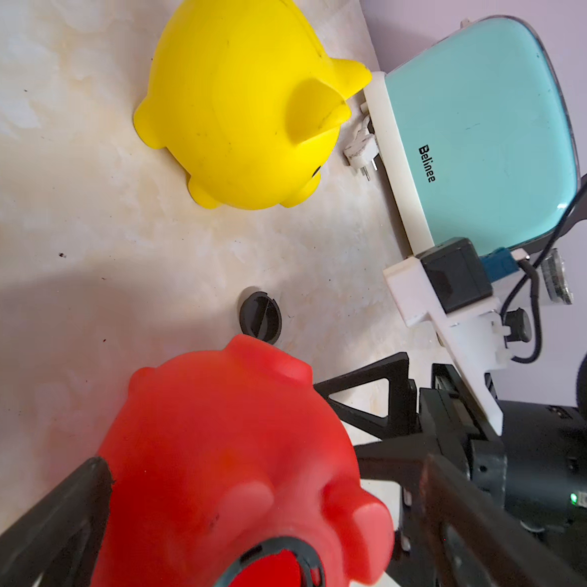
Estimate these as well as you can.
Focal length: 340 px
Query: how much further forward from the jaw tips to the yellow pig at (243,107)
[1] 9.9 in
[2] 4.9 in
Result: 2
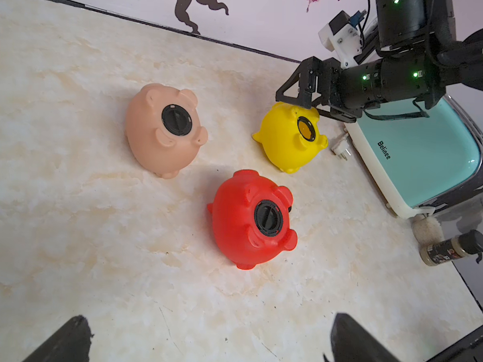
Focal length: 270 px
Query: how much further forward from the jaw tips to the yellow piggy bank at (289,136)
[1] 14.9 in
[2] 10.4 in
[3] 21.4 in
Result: 1
